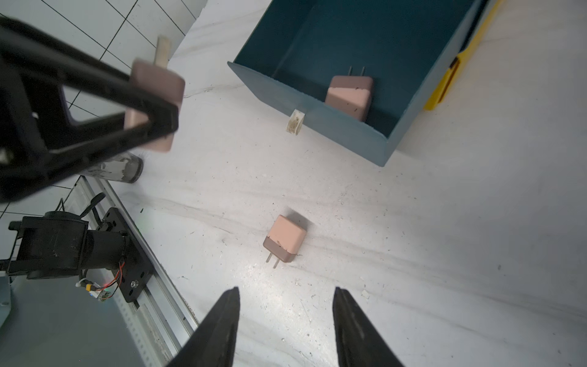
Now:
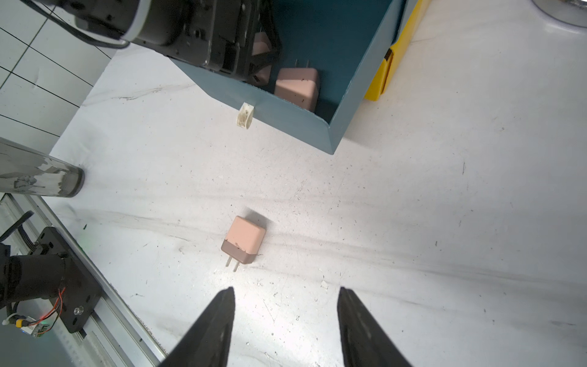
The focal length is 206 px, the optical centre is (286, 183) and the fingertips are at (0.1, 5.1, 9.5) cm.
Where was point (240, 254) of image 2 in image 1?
[281, 252]
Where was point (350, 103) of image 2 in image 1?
[409, 116]
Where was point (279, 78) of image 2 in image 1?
[332, 86]
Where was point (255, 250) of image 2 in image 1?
[295, 249]
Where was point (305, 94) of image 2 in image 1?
[358, 103]
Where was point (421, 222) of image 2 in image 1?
[482, 242]
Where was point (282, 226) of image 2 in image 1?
[324, 229]
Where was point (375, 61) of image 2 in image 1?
[439, 73]
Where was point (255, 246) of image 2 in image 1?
[296, 246]
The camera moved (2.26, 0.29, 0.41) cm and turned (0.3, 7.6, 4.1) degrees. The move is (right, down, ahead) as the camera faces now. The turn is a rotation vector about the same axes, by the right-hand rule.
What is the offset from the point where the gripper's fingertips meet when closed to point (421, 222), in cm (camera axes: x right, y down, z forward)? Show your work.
Same point in image 1: (482, 242)
Lens distortion: small
With the camera's turn undone = (482, 242) rotated by (-0.3, -7.6, -4.1) degrees = (439, 225)
Shift in x = 439 − 421 = 18 px
Pixels from centre = 439 − 286 = 153 px
Depth = (focal length × move right − pixels from centre × move ahead) / shift = (206 × 2.26 − 153 × 0.41) / 18 = (465.56 − 62.73) / 18 = 402.83 / 18 = 22.4 cm
Right of the camera ≈ 14.7 cm
Down from the camera ≈ 3.9 cm
Offset = (right, down, depth) − fingertips = (14.7, 3.9, 22.4) − (0.1, 5.1, 9.5) = (14.6, -1.2, 12.9) cm
Between the fingers? no
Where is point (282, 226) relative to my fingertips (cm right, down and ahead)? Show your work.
Same point in image 1: (324, 229)
Lens distortion: small
With the camera's turn undone = (324, 229) rotated by (-0.3, -7.6, -4.1) degrees = (299, 228)
Shift in x = 299 − 282 = 17 px
Pixels from centre = 299 − 286 = 13 px
Depth = (focal length × move right − pixels from centre × move ahead) / shift = (206 × 2.26 − 13 × 0.41) / 17 = (465.56 − 5.33) / 17 = 460.23 / 17 = 27.1 cm
Right of the camera ≈ -0.5 cm
Down from the camera ≈ 5.3 cm
Offset = (right, down, depth) − fingertips = (-0.5, 5.3, 27.1) − (0.1, 5.1, 9.5) = (-0.6, 0.2, 17.6) cm
Between the fingers? no
